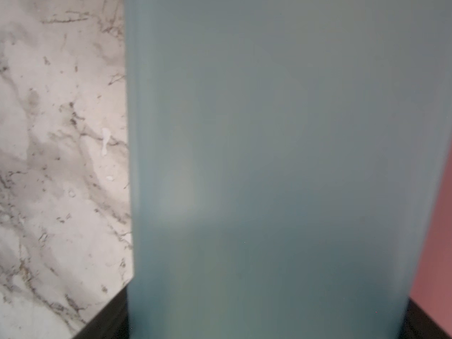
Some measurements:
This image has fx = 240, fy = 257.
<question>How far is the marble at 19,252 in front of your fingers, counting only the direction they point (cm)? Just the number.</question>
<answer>5.8</answer>
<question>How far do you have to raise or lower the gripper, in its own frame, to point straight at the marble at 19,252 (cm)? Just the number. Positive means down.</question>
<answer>5.4</answer>
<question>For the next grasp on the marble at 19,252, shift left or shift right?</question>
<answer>left</answer>
